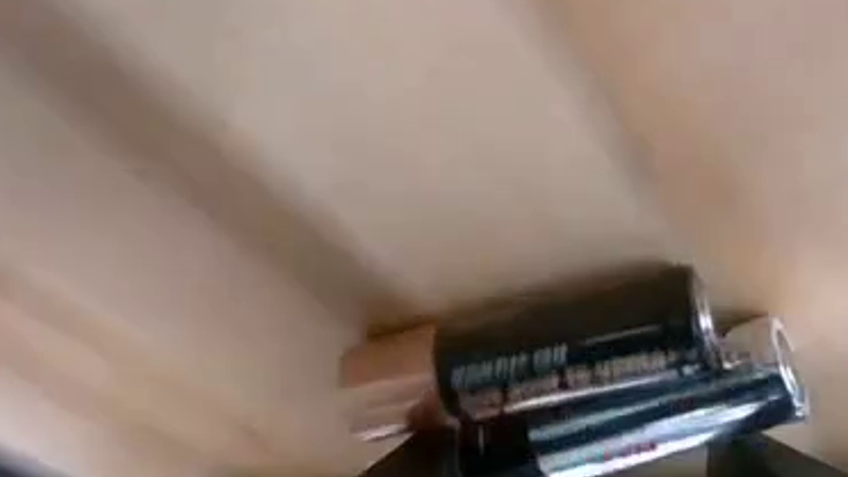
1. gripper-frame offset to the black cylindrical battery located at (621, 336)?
Right by 0.001 m / up by 0.023 m / back by 0.012 m
